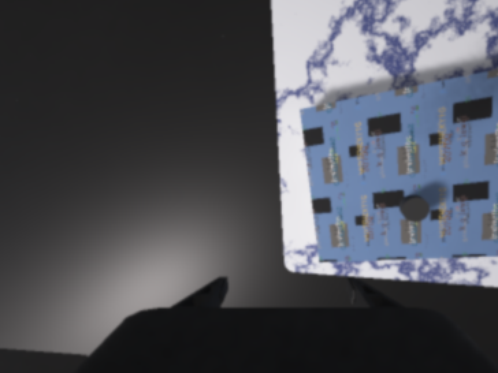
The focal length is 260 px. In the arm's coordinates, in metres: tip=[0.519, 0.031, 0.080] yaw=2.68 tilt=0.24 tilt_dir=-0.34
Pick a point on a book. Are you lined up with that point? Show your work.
Book: pixel (467, 161)
Spot straight below the gripper: (314, 222)
Gap right in the picture ≈ 0.119 m
Gap up in the picture ≈ 0.062 m
Picture right, in the arm's axes = (cos(yaw), sin(yaw)) = (cos(2.68), sin(2.68)) = (-0.895, 0.445)
Picture up, in the arm's axes = (-sin(yaw), cos(yaw)) = (-0.445, -0.895)
Move = gap right × picture right + gap up × picture up = 0.119 × (-0.895, 0.445) + 0.062 × (-0.445, -0.895) = (-0.134, -0.003) m
New position = tip + move = (0.519, 0.031) + (-0.134, -0.003) = (0.385, 0.028) m
Distance to move = √((-0.134)² + (-0.003)²) = 0.134 m
Lined up (within 0.02 m)? 0.134 ≥ 0.02, so no
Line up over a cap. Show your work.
Cap: pixel (413, 208)
Spot straight below the gripper: (314, 222)
Gap right in the picture ≈ 0.082 m
Gap up in the picture ≈ 0.026 m
Picture right, in the arm's axes = (cos(yaw), sin(yaw)) = (cos(2.68), sin(2.68)) = (-0.895, 0.445)
Picture up, in the arm's axes = (-sin(yaw), cos(yaw)) = (-0.445, -0.895)
Move = gap right × picture right + gap up × picture up = 0.082 × (-0.895, 0.445) + 0.026 × (-0.445, -0.895) = (-0.085, 0.013) m
New position = tip + move = (0.519, 0.031) + (-0.085, 0.013) = (0.434, 0.044) m
Distance to move = √((-0.085)² + 0.013²) = 0.086 m
Already lined up (within 0.02 m)? 0.086 ≥ 0.02, so no
